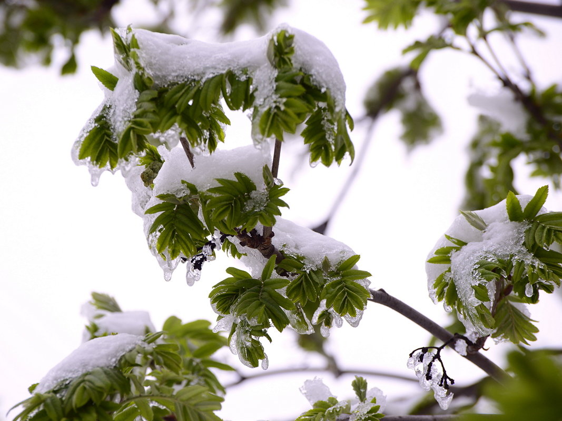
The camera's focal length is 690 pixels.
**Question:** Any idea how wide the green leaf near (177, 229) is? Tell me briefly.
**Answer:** Around 42 millimetres across.

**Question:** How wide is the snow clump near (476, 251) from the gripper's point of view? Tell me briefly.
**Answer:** 76 millimetres wide.

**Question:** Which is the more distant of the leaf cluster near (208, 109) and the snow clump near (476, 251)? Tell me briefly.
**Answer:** The snow clump, I'd say.

